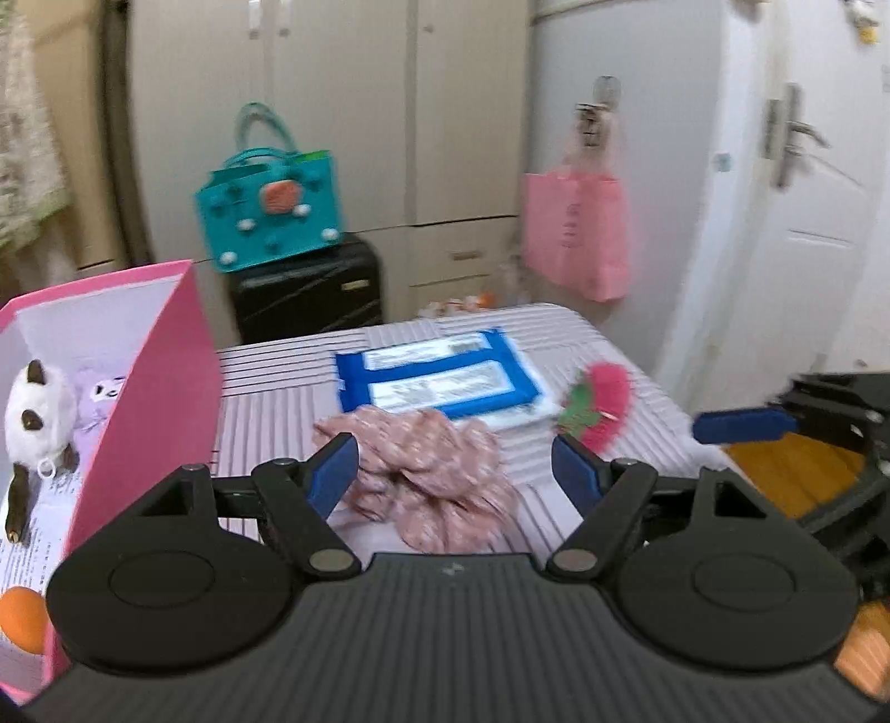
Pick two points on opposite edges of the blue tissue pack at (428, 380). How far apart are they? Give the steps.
Real size ≈ 13.2 cm
Edge pixels: (339, 396), (521, 365)
Size in the image = √((521 - 339)² + (396 - 365)²) = 185 px
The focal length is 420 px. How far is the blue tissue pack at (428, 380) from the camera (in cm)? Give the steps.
Depth = focal length · real size / size in the image = 420 · 13.2 / 185 = 30.0 cm
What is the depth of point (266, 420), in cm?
28.6
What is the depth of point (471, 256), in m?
1.27
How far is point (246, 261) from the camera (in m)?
0.82
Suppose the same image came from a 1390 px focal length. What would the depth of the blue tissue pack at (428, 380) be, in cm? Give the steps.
Depth = focal length · real size / size in the image = 1390 · 13.2 / 185 = 99.2 cm
